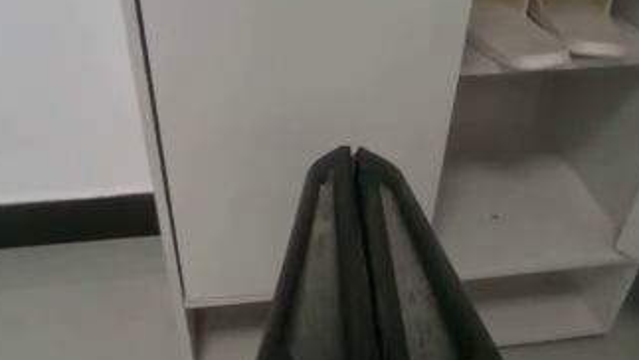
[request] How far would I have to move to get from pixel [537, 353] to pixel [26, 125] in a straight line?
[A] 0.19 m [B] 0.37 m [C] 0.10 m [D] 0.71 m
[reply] D
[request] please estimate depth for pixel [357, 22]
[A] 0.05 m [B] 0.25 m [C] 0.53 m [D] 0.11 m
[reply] C
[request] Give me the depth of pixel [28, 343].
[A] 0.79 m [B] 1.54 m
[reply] A
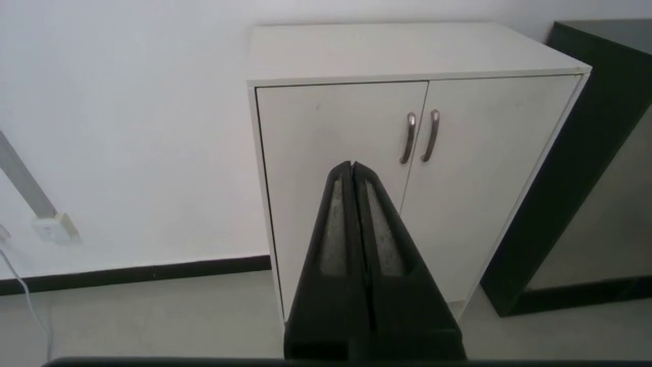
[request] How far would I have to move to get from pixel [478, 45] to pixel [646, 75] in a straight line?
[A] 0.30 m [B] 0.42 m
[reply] A
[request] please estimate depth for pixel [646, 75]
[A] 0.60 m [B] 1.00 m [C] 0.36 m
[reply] A
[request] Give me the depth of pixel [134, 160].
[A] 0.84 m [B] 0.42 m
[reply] A
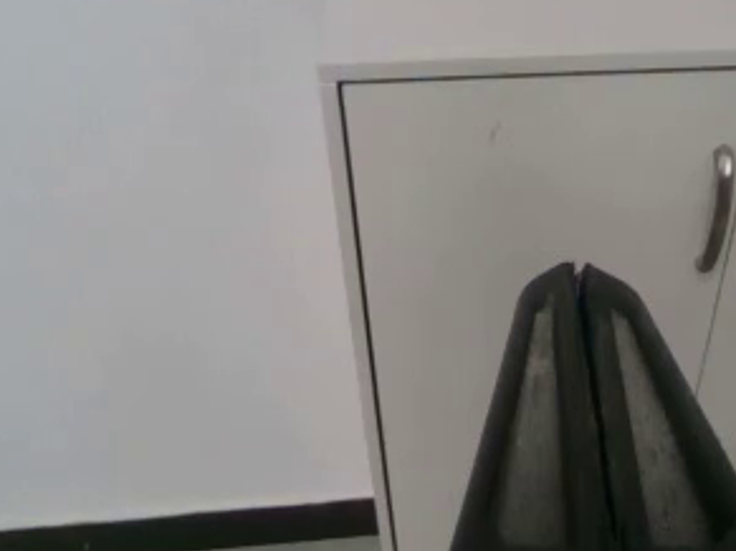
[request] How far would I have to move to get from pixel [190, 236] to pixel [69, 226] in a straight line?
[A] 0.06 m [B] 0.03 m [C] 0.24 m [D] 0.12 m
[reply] D
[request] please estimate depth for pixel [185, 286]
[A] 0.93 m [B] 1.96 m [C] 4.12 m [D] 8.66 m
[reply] A
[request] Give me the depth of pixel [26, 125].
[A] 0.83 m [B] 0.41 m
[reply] A
